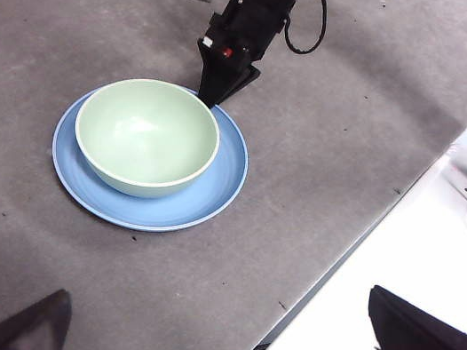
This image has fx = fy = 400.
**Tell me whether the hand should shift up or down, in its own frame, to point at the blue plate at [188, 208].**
down

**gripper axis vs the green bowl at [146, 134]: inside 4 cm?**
no

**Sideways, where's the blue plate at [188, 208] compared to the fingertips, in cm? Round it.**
4 cm to the left

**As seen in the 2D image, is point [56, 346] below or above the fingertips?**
below

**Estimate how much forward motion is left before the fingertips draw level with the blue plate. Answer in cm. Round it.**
29 cm

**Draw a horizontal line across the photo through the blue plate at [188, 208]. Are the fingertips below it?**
yes

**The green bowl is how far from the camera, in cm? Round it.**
46 cm

